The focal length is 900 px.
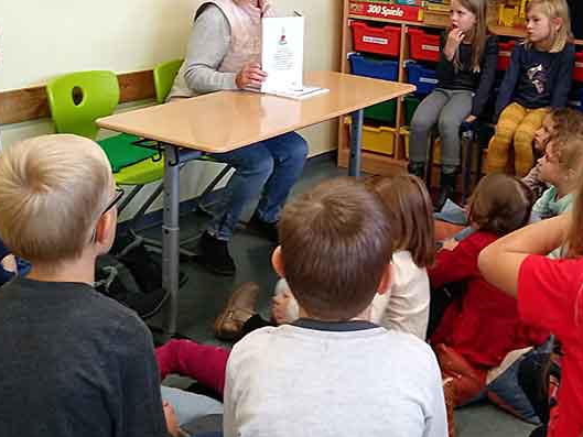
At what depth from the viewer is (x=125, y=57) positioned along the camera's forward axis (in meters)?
3.97

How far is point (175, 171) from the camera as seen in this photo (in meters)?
2.96

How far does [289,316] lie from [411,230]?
40 cm

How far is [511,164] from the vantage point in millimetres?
4406

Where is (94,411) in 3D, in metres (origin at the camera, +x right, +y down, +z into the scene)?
(-0.29, 0.29, 1.37)

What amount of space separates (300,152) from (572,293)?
8.56 feet

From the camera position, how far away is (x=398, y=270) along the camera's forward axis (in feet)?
7.43

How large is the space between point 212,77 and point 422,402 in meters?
2.60

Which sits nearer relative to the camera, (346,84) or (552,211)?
(552,211)

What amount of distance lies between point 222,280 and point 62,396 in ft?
7.52

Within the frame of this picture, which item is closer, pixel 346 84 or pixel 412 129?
pixel 346 84

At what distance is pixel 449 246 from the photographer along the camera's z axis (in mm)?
2839

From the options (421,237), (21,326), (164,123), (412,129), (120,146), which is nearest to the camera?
(21,326)

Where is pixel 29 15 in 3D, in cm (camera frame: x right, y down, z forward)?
(-100, -77, 354)

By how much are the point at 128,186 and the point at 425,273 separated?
5.89 ft

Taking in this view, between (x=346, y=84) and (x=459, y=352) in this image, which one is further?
(x=346, y=84)

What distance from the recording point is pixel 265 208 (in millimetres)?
3999

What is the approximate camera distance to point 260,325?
275cm

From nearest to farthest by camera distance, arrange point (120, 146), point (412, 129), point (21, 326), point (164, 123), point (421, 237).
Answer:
point (21, 326), point (421, 237), point (164, 123), point (120, 146), point (412, 129)

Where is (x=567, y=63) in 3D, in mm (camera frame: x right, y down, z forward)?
(1335, -754, 4295)

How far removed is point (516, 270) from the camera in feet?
4.79

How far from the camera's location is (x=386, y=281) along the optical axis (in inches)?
55.4

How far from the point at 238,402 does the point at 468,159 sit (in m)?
3.45
